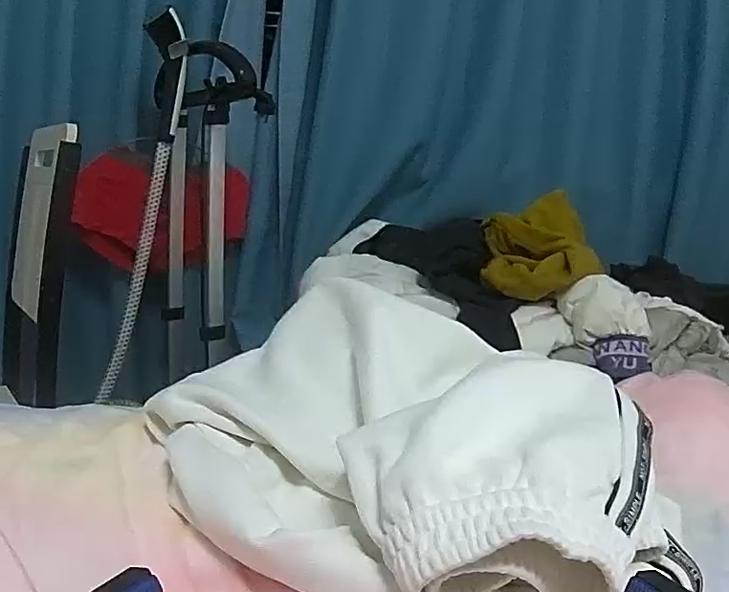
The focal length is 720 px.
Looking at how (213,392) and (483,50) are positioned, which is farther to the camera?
(483,50)

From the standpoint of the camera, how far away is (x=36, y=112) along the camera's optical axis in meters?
1.54

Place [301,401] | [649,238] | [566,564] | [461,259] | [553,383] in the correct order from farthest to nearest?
[649,238] > [461,259] > [301,401] > [553,383] > [566,564]

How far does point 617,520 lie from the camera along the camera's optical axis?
0.40m

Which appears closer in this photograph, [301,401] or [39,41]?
[301,401]

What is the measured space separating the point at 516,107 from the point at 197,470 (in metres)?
1.34

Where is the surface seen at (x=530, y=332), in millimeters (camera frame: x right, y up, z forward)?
(282, -59, 1194)

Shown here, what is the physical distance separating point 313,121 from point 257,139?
13.2 cm

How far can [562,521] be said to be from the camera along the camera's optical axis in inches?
14.98

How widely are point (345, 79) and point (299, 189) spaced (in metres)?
0.27

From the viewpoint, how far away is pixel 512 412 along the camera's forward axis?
17.66 inches

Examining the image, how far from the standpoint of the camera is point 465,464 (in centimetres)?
41.3

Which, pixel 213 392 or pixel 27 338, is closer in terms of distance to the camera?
pixel 213 392

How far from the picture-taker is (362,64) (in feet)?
5.13

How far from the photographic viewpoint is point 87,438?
56.3cm

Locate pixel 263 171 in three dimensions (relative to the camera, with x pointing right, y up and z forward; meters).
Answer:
(-0.229, 0.285, 1.599)

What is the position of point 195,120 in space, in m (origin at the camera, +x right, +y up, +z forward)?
(-0.338, 0.359, 1.381)

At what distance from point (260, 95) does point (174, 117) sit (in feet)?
0.72

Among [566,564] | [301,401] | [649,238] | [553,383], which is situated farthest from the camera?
[649,238]

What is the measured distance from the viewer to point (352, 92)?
157.6 cm

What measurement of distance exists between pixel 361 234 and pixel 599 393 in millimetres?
1153

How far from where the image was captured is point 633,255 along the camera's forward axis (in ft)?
5.60

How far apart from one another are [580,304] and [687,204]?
674 millimetres
